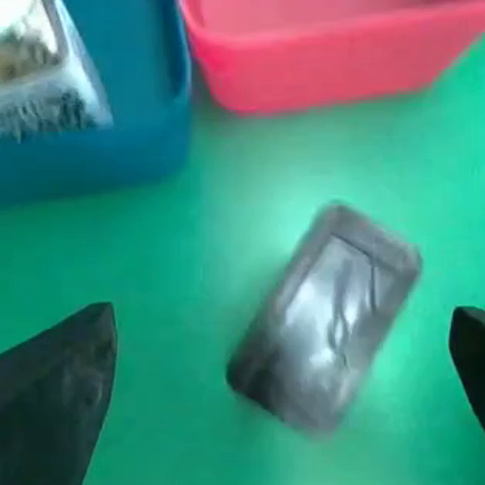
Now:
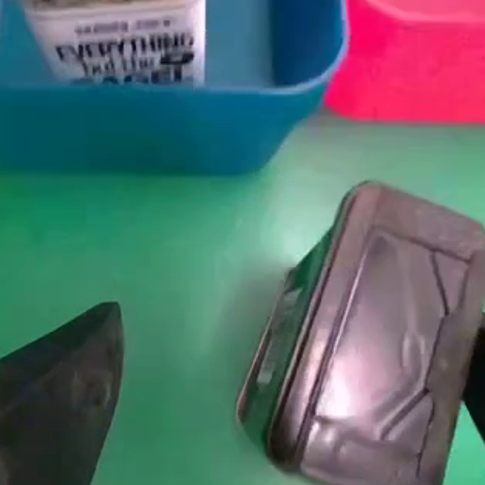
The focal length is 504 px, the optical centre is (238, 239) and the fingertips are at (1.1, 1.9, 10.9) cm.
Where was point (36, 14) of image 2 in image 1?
out of view
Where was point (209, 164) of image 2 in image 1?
[132, 178]
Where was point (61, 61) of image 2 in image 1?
out of view
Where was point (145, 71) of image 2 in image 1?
[51, 118]
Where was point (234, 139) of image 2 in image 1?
[144, 156]
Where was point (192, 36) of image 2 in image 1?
[75, 89]
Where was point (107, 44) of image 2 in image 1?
[12, 108]
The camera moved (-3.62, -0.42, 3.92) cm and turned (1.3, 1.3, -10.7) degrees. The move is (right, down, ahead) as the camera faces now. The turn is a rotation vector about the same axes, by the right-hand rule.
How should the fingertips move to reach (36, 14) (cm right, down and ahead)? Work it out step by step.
Match in image 1: out of view, so can't triangulate
Depth by eye: about 11.3 cm
Right of the camera = (x - centre x) * depth / focal length = (36 - 238) * 11.3 / 504 = -4.5 cm
Down from the camera = (y - centre y) * depth / focal length = (14 - 239) * 11.3 / 504 = -5.0 cm
From the fingertips = (right, down, depth) - fingertips = (-4.5, -5.0, 11.3) - (1.1, 1.9, 10.9) = (-5.6, -6.9, 0.4) cm
Would the fingertips close on that exact spot? no
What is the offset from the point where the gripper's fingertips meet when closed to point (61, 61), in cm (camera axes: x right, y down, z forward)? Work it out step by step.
Match in image 1: out of view, so can't triangulate
Depth by eye: about 12.8 cm
Right of the camera = (x - centre x) * depth / focal length = (61 - 238) * 12.8 / 504 = -4.5 cm
Down from the camera = (y - centre y) * depth / focal length = (61 - 239) * 12.8 / 504 = -4.5 cm
From the fingertips = (right, down, depth) - fingertips = (-4.5, -4.5, 12.8) - (1.1, 1.9, 10.9) = (-5.6, -6.4, 1.9) cm
Would the fingertips close on that exact spot? no
